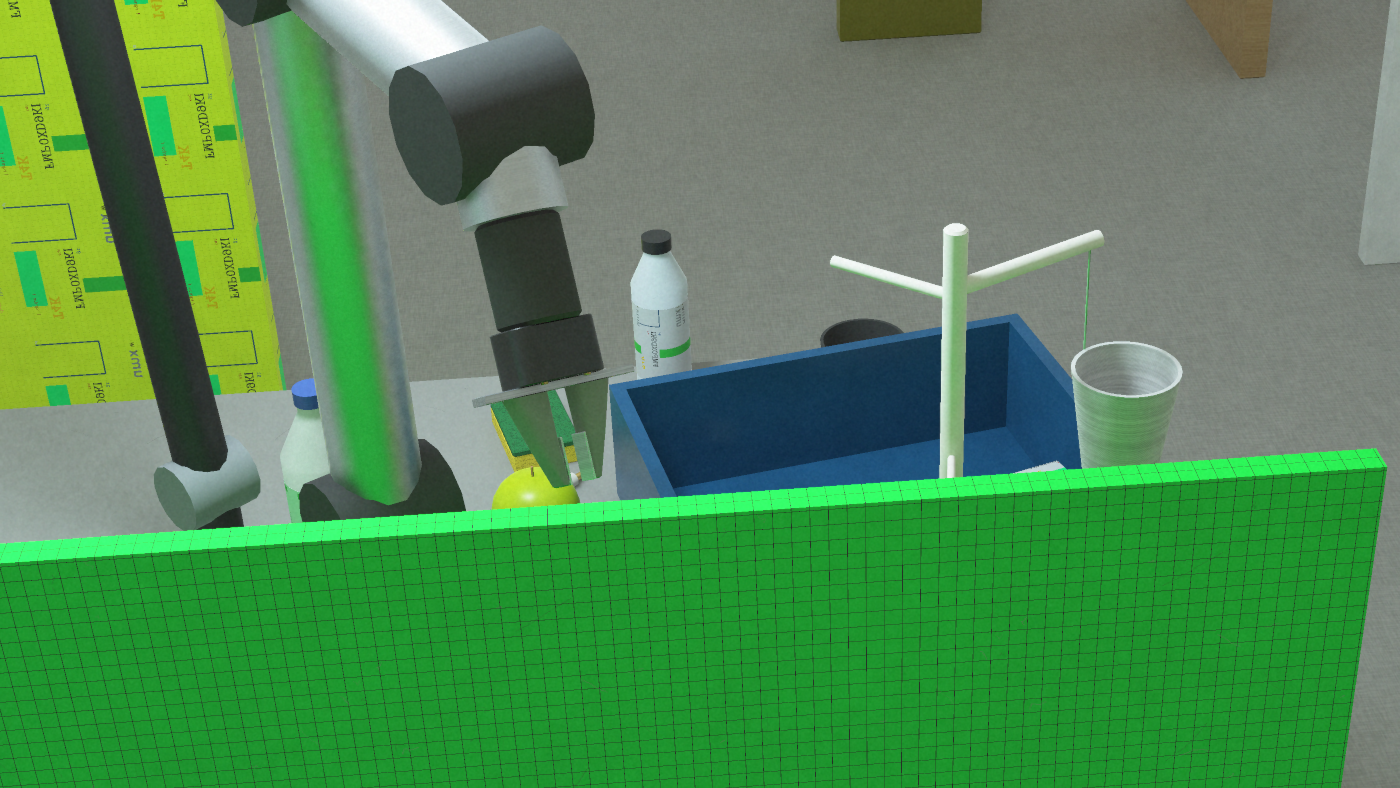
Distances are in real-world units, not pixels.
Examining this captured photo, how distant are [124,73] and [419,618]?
656 millimetres

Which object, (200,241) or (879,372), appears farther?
(200,241)

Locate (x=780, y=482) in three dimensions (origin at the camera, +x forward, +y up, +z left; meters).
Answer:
(2.030, -0.084, -0.076)

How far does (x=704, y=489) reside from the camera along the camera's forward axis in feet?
6.65

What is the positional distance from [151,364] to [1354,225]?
3028 millimetres

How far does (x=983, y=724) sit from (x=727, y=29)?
4116 millimetres

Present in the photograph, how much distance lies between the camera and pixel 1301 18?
518.4 cm

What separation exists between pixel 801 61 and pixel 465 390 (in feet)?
9.94

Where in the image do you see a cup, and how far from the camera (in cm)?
[1123, 417], 157.3 cm

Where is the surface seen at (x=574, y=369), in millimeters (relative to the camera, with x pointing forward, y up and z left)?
(1400, 16, 82)

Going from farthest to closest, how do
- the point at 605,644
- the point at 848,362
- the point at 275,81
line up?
the point at 848,362, the point at 275,81, the point at 605,644

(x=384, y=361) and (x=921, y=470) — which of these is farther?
(x=921, y=470)

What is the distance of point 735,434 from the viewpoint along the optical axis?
6.619 feet

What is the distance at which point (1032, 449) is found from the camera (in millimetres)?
2035

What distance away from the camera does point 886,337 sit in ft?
6.63

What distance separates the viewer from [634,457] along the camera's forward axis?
190.1cm

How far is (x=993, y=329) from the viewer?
203.5cm

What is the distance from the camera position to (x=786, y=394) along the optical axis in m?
2.01
